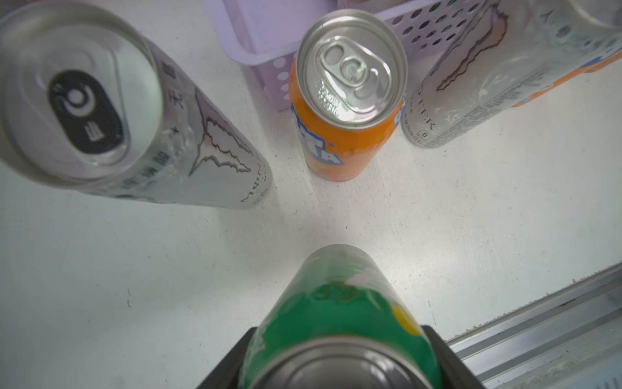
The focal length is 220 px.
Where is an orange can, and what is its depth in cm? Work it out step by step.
Position in the image: (351, 65)
Edge pixels: (289, 89), (403, 102)
Apparent size = √((403 - 289)² + (102 - 89)²) = 115 px
True size ≈ 5.8 cm
Depth = focal length × true size / apparent size = 220 × 5.8 / 115 = 11.1 cm
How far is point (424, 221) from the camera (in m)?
0.227
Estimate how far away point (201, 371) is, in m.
0.207
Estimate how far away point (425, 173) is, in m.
0.228
